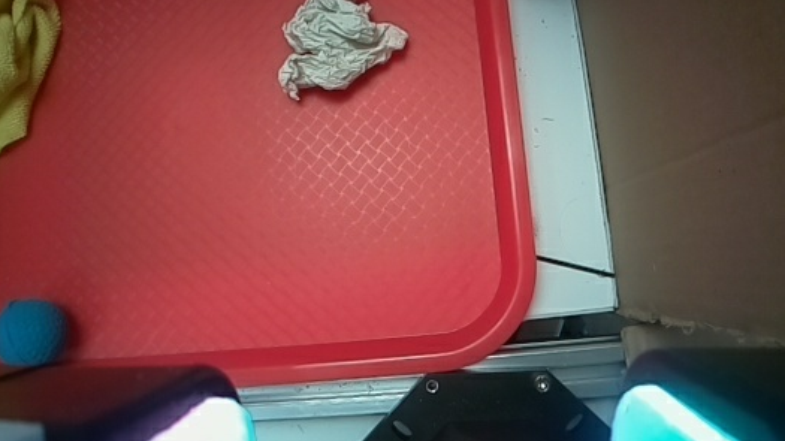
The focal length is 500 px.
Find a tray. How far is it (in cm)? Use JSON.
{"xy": [260, 229], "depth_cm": 29.1}
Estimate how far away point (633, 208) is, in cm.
25.2
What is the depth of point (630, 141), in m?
0.245
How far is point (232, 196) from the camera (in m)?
0.292
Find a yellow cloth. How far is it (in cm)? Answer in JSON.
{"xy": [8, 56], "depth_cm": 28.5}
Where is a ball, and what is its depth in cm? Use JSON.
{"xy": [29, 332], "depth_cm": 26.5}
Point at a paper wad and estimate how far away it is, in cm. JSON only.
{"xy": [335, 38], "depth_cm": 28.7}
